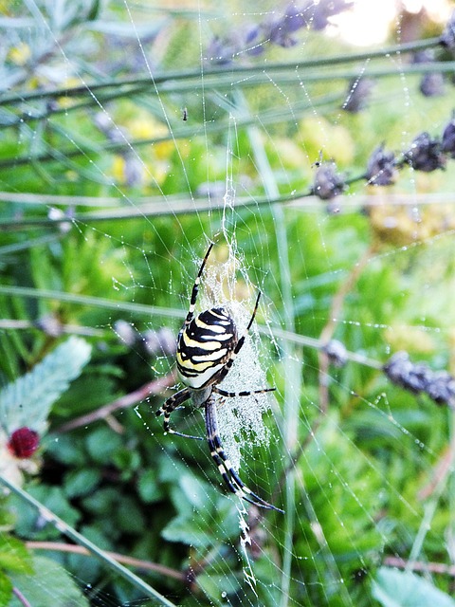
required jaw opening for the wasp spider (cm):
2
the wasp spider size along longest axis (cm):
4
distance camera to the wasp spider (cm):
17
